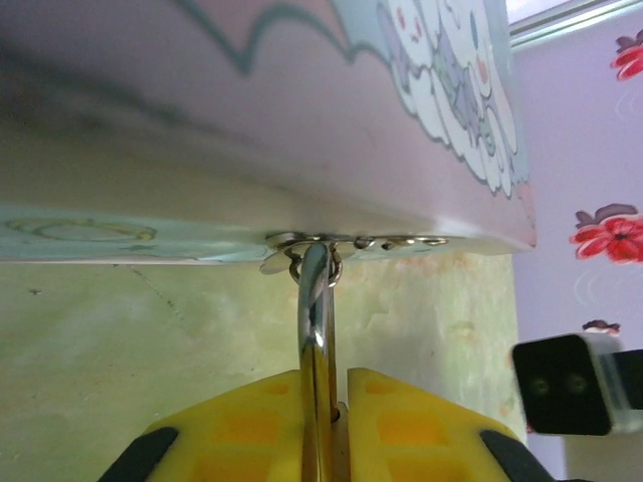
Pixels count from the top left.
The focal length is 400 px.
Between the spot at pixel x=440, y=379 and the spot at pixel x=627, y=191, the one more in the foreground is the spot at pixel x=440, y=379.
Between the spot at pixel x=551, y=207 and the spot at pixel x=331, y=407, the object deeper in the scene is the spot at pixel x=551, y=207.
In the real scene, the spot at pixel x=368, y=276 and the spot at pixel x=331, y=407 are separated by 123 millimeters, point to point.
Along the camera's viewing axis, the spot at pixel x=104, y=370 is 85 millimeters out.
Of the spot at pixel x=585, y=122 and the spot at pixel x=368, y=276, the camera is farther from the spot at pixel x=585, y=122.
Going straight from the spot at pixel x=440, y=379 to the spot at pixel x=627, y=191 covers 489 millimeters.
